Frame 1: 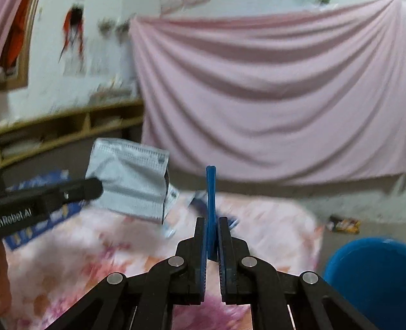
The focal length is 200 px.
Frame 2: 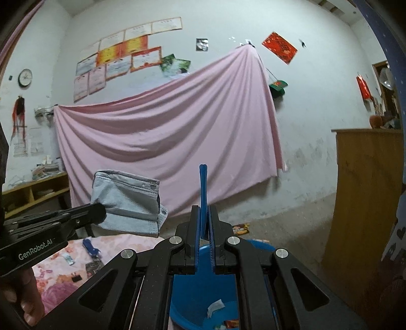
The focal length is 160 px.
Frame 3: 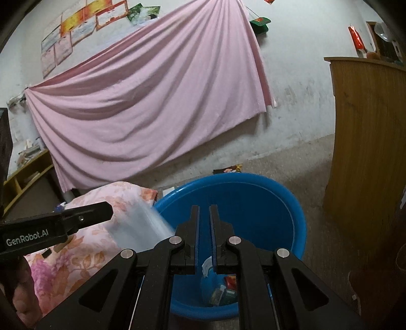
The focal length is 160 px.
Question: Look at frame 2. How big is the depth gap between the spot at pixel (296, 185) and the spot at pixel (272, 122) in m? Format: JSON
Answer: {"result_m": 0.174}

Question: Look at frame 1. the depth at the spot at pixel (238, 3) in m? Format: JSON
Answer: {"result_m": 0.864}

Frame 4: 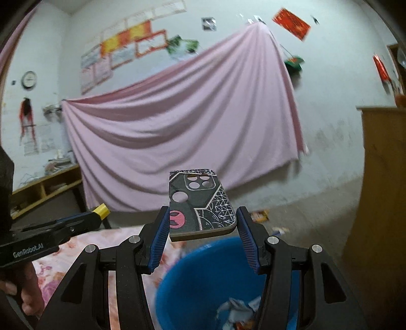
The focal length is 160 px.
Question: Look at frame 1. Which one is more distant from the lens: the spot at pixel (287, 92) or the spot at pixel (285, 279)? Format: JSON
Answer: {"result": "spot at pixel (287, 92)"}

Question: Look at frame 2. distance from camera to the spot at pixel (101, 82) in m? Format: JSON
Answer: {"result_m": 0.997}

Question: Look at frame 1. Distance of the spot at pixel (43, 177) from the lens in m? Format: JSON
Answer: {"result_m": 0.338}

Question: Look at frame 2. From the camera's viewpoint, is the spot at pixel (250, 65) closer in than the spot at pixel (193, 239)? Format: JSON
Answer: {"result": false}

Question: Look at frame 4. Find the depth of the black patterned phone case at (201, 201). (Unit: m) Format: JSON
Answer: {"result_m": 0.104}

